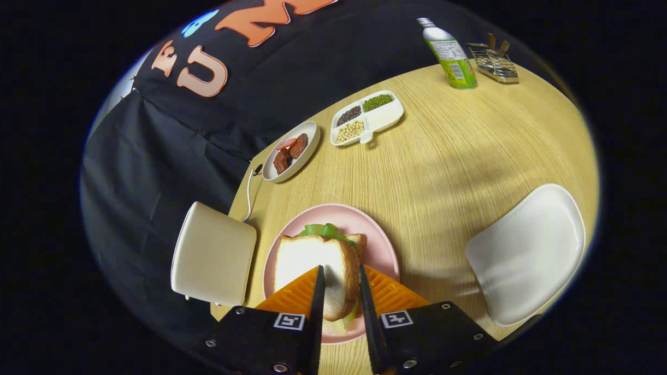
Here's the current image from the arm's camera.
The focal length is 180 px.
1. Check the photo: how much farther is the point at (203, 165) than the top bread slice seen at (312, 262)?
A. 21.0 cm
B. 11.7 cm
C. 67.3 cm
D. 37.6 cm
C
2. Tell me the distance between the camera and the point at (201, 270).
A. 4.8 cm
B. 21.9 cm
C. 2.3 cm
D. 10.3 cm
B
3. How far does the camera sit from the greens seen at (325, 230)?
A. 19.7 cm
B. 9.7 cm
A
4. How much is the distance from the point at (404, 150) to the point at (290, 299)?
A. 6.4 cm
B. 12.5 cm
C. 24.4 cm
C
